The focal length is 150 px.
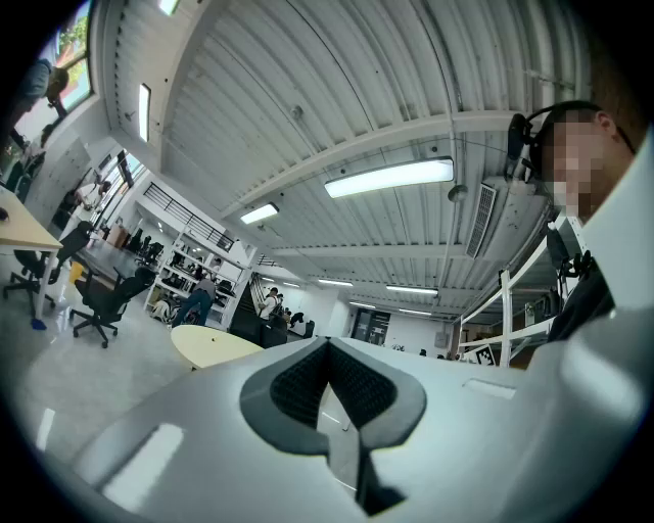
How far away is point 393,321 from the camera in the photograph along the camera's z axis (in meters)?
5.671

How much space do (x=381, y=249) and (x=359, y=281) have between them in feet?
7.994

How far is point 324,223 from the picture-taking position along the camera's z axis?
2832 mm

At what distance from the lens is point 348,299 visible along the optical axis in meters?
6.231

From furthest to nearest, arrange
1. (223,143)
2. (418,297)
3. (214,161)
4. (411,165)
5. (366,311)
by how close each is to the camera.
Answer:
1. (366,311)
2. (418,297)
3. (214,161)
4. (223,143)
5. (411,165)

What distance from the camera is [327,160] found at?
4.727ft

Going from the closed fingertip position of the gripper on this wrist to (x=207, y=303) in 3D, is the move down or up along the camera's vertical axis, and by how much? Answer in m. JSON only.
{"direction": "down", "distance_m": 0.758}

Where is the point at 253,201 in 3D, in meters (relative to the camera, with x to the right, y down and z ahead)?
(-1.456, -1.204, 2.865)

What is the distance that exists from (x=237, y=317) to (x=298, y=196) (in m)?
2.180

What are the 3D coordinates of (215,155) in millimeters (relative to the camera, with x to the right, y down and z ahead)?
(-1793, -1711, 1898)

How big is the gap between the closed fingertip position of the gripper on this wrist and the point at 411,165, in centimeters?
140.8

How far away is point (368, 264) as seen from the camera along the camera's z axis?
379.8cm

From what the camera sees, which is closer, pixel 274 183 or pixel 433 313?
pixel 274 183

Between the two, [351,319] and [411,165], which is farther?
[351,319]

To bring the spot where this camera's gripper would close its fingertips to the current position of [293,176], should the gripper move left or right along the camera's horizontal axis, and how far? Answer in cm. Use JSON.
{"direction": "left", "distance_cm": 40.1}

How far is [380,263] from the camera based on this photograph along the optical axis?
3.525 m

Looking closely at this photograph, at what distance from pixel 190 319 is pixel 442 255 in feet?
16.258

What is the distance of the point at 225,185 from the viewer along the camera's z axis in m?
2.562

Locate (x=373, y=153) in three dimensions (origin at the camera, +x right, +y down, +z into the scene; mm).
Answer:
(500, -1122, 1386)

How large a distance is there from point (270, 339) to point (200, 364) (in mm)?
995

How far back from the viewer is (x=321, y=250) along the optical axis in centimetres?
371.5

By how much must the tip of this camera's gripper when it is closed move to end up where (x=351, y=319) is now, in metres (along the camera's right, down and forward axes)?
(1.054, 2.397, 6.065)

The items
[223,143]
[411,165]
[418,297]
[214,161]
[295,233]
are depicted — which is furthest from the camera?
[418,297]

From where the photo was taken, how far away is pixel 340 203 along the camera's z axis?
2.235 m

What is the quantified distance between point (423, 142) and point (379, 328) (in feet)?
19.732

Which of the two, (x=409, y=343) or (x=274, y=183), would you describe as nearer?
(x=274, y=183)

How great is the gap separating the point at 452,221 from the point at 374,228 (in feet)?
3.959
